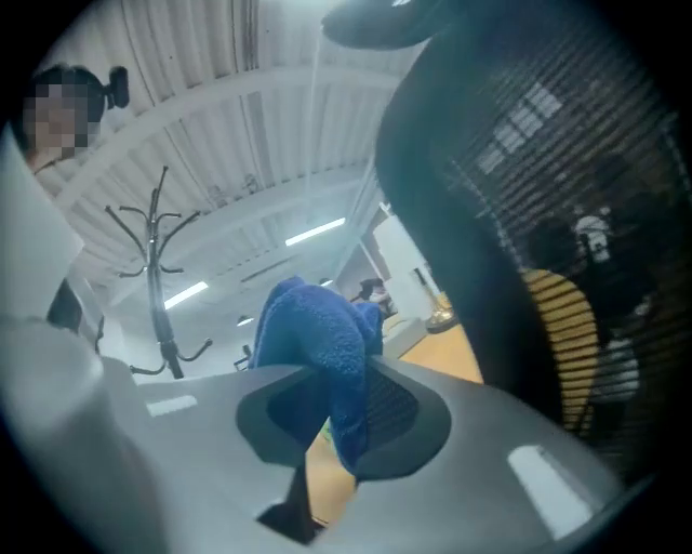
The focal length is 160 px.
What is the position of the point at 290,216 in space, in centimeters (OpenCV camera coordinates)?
(-115.8, -115.5, 307.1)

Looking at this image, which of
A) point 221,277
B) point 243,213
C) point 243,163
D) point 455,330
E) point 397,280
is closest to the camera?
point 455,330

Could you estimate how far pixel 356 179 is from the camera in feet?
8.52

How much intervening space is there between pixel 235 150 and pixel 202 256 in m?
2.16

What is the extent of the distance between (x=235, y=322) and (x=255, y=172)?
4635mm

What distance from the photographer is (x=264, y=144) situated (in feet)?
4.94

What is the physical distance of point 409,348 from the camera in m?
0.46

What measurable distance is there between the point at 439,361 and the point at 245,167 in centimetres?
252.1

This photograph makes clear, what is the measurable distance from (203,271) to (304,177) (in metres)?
2.86

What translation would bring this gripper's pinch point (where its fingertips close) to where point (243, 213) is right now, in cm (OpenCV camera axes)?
(-147.8, -92.1, 191.5)

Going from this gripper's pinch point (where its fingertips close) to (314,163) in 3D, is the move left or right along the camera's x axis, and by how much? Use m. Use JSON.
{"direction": "left", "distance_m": 0.515}

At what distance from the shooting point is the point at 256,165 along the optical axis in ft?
5.58

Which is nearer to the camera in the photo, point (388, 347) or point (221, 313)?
point (388, 347)

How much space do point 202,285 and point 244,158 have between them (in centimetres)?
223.0

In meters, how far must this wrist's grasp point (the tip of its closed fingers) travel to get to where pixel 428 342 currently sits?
0.44

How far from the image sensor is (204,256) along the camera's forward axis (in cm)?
254.7

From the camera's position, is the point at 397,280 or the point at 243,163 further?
the point at 243,163

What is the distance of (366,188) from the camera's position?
289.3cm

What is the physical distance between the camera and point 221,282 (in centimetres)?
366.6

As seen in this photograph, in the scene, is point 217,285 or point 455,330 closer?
point 455,330

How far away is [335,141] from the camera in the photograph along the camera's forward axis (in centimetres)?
196.7

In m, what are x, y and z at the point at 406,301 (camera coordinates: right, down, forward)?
(0.234, 0.108, 0.641)

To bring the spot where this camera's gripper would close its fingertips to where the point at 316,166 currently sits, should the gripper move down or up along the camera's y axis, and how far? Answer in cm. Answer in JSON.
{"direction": "up", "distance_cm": 173.9}

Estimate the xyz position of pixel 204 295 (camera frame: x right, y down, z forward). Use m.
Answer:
(-3.975, 0.587, 3.672)

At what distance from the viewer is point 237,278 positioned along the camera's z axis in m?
3.99

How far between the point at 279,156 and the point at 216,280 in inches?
133.86

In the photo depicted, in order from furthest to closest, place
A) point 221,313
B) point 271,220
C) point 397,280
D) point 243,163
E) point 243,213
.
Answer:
point 221,313 > point 271,220 > point 243,213 > point 243,163 > point 397,280
